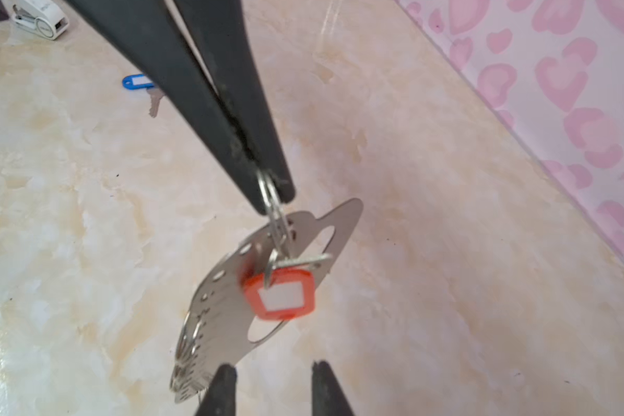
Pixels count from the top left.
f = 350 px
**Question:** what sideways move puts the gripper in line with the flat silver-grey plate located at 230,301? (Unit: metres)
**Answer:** left by 0.013m

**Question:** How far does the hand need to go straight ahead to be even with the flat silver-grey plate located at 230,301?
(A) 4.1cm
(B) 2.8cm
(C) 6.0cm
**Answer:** B

